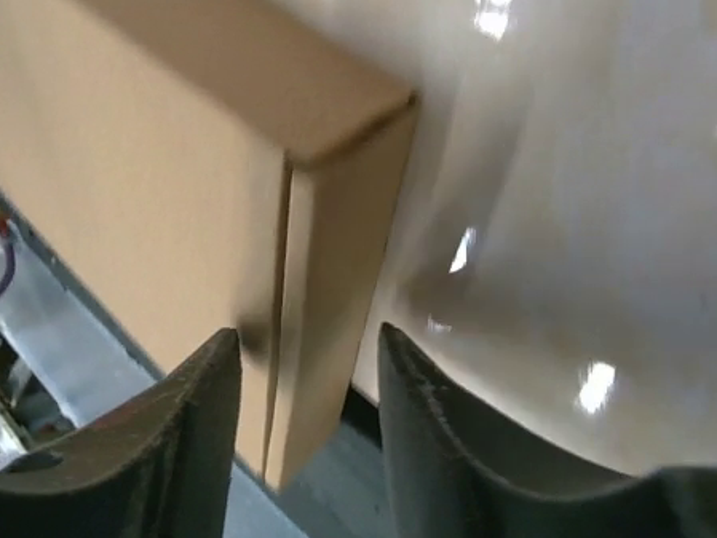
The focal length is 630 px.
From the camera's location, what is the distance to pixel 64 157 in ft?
0.58

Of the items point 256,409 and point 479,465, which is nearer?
point 479,465

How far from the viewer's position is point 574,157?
0.10 m

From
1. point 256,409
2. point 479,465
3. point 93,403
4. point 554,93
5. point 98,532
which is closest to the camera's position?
point 98,532

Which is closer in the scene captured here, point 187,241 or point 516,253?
point 516,253

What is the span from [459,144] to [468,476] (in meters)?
0.06

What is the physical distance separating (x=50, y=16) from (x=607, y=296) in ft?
0.42

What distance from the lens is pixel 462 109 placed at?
0.11 meters

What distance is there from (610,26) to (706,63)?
0.042 feet

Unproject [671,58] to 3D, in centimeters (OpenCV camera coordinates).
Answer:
(4.0, -2.7, 8.0)

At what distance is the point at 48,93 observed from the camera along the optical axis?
0.521 feet

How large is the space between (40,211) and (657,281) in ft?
0.70

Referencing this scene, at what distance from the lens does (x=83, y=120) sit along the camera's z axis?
0.15m

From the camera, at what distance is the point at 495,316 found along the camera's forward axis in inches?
5.13

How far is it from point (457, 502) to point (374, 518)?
0.566 ft

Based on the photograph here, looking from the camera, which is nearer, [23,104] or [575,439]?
[575,439]

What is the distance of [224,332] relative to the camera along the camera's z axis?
134 millimetres

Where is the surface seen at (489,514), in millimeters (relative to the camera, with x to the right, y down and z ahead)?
(12, 22, 57)

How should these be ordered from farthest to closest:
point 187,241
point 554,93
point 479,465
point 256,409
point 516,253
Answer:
1. point 256,409
2. point 187,241
3. point 516,253
4. point 554,93
5. point 479,465

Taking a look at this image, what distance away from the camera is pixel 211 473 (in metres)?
0.10

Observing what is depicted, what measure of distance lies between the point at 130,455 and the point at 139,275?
116mm

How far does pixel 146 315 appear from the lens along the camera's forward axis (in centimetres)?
20.0

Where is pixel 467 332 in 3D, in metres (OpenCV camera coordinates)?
(0.024, 0.014, 0.140)
